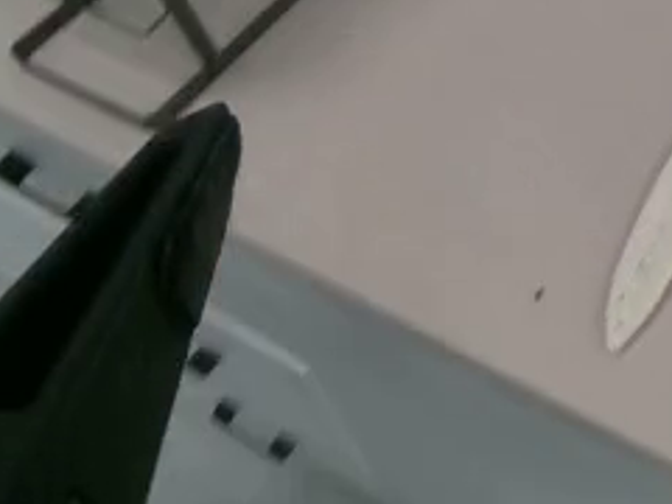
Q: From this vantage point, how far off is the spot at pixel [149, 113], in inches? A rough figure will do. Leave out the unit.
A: 18
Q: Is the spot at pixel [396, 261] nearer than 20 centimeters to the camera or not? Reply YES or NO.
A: NO
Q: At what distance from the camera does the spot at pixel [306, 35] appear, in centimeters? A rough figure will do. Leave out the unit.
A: 46
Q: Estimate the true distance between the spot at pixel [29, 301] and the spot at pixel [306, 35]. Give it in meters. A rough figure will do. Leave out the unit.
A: 0.39
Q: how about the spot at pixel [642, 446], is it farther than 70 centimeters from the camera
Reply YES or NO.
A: NO
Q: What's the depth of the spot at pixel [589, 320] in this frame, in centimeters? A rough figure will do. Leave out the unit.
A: 35
